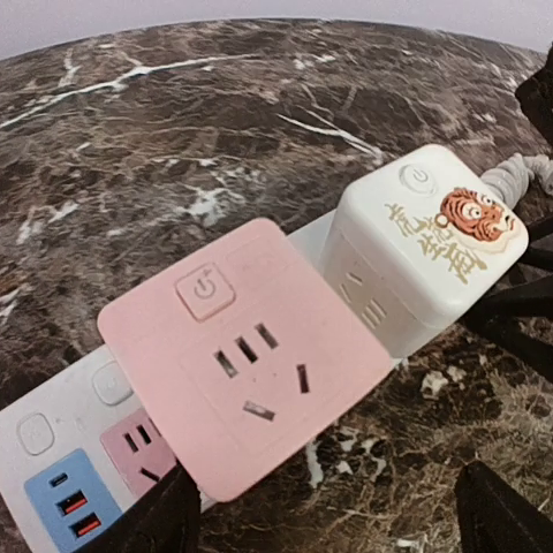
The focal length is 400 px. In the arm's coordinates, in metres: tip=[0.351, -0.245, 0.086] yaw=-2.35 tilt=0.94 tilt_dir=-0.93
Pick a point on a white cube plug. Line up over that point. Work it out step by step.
White cube plug: pixel (425, 248)
Where the gripper would land: (298, 483)
Error right in the image ≈ 0.029 m
Error up in the image ≈ 0.069 m
Image right, in the arm's axes = (cos(yaw), sin(yaw)) = (cos(-2.35), sin(-2.35)) = (-0.703, -0.711)
Image up, in the arm's axes = (-sin(yaw), cos(yaw)) = (0.711, -0.703)
Move = error right × image right + error up × image up = 0.029 × (-0.703, -0.711) + 0.069 × (0.711, -0.703) = (0.029, -0.069) m
New position = tip + move = (0.351, -0.245) + (0.029, -0.069) = (0.380, -0.314) m
Length of the move = √(0.029² + (-0.069)²) = 0.075 m
Lined up to begin with (within 0.02 m)? 0.075 ≥ 0.02, so no
